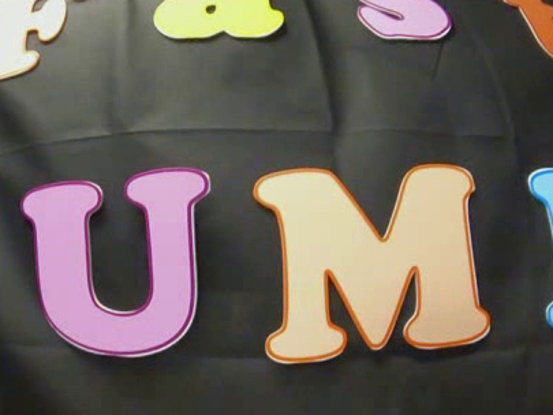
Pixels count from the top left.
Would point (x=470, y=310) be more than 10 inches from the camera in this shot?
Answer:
Yes.
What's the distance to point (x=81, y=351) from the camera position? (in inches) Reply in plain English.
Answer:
From where the picture was taken, point (x=81, y=351) is about 22.5 inches away.
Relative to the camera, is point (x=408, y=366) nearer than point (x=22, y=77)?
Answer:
Yes.
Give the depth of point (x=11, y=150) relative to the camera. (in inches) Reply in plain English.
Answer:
Along the camera's viewing axis, point (x=11, y=150) is 25.7 inches out.
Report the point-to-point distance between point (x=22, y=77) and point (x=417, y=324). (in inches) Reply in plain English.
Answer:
The vector from point (x=22, y=77) to point (x=417, y=324) has a length of 32.6 inches.
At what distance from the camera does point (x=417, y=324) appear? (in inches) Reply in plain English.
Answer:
Along the camera's viewing axis, point (x=417, y=324) is 22.8 inches out.
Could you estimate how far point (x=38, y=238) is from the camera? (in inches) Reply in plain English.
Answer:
The camera's distance to point (x=38, y=238) comes out to 23.6 inches.
